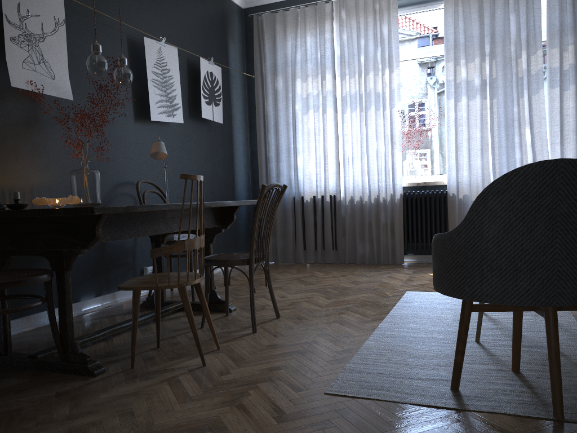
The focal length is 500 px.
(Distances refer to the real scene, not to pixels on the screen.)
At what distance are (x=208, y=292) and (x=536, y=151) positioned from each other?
336 centimetres

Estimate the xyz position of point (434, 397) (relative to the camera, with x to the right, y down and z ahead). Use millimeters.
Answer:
(516, 609, 1762)

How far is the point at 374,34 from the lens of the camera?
16.6 ft

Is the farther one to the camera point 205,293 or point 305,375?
point 205,293

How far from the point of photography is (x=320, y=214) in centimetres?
544

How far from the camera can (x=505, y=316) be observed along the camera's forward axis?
2.86 meters

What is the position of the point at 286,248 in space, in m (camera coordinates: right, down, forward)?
(-0.02, 0.27, 5.60)

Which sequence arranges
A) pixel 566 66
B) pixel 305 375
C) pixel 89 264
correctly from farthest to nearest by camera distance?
pixel 566 66, pixel 89 264, pixel 305 375

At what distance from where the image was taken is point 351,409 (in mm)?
1699

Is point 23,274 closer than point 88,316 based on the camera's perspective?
Yes

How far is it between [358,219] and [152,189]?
2.23m

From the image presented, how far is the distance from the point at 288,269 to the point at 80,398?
3338mm

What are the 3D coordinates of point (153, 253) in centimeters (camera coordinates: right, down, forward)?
(-57, 12, 212)

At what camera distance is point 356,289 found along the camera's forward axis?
387cm

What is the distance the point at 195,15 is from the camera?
15.9 feet

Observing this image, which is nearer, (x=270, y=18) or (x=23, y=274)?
(x=23, y=274)

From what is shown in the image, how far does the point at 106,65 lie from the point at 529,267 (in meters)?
2.28

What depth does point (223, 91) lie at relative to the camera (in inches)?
210

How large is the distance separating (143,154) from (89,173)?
40.2 inches

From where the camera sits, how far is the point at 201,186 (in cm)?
229

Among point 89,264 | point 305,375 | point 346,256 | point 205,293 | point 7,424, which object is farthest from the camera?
point 346,256

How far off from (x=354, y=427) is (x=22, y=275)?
4.91 ft

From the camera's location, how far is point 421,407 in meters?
1.69
